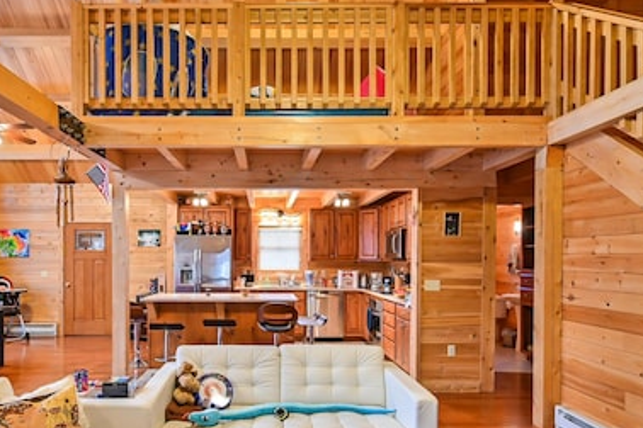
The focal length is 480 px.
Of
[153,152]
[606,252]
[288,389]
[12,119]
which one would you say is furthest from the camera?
[12,119]

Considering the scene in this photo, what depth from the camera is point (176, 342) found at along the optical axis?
6088 millimetres

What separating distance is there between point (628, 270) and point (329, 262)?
19.2ft

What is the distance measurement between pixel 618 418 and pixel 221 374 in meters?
2.81

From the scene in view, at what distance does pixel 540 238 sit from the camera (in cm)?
437

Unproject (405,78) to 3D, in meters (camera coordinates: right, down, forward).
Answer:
(0.68, -1.13, 4.34)

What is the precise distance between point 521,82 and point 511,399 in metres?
3.20

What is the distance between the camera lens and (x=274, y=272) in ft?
30.2

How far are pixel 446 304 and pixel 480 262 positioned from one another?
0.59 m

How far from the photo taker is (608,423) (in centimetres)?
362

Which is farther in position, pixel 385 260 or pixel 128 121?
pixel 385 260

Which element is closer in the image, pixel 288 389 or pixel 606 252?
pixel 288 389

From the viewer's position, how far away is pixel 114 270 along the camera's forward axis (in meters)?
4.80

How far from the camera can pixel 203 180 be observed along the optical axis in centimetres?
525

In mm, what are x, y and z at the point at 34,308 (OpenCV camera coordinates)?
(-5382, 1764, 8175)

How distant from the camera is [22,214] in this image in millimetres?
8332

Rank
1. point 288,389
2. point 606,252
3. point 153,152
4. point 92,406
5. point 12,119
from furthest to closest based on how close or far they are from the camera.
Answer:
point 12,119
point 153,152
point 606,252
point 288,389
point 92,406

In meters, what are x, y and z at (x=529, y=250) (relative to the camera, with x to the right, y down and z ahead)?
(3.17, 0.62, 7.89)

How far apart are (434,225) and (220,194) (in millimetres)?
4626

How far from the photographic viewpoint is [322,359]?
3.30 m

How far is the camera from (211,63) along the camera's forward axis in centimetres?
392

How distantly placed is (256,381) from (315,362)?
44 centimetres

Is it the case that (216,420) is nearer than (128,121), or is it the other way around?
(216,420)
